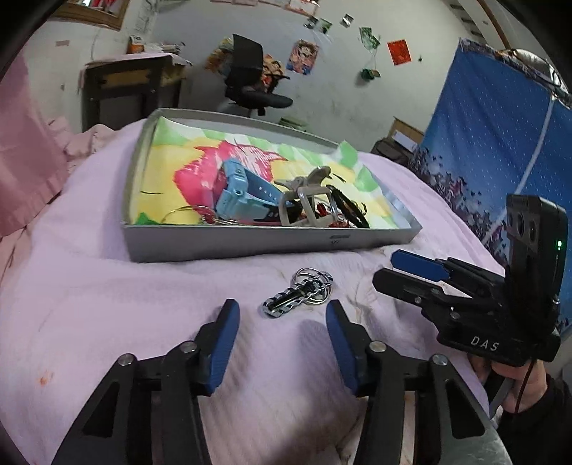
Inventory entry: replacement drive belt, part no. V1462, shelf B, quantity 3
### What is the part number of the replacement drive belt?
V1462

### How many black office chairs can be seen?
There is one black office chair.

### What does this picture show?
A black gripper reaches toward a small metal item with a ring on a pale pink bed, with a tray of small objects behind it and a room with a chair and wall decorations in the background.

### Find the distance between the pink bedspread at x=107, y=304 and the camera. I need it in mm. Number only.
85

### Can you tell me which is farther away, the metal keychain at x=298, y=292 or the surface at x=312, y=169?
surface at x=312, y=169

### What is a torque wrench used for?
It is used to tighten a bolt or nut to a set torque.

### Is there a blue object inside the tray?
Yes, there is a blue object inside the tray.

### Looking at this photo, what's the depth of the surface at x=192, y=207, in mm? Number only.
173

